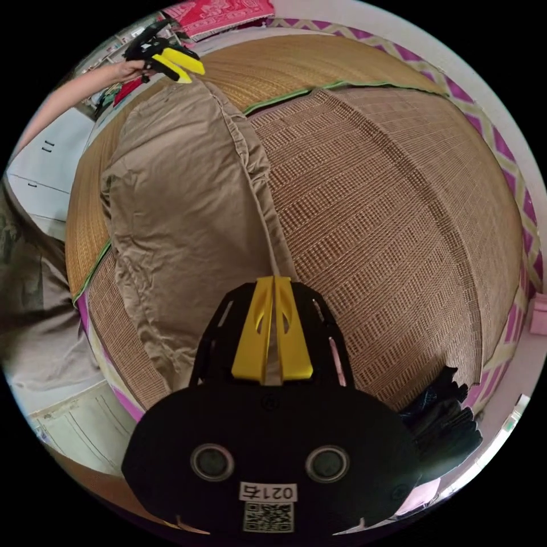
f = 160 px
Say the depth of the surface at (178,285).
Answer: About 26.0 cm from the camera.
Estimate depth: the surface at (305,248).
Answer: Depth: 24.7 cm.
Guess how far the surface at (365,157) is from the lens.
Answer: Around 23.6 cm.
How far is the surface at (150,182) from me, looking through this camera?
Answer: 26.6 cm, roughly.
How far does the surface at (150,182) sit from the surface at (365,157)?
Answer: Roughly 47.1 cm in a straight line.
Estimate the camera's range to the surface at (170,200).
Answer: 26.1 cm from the camera.
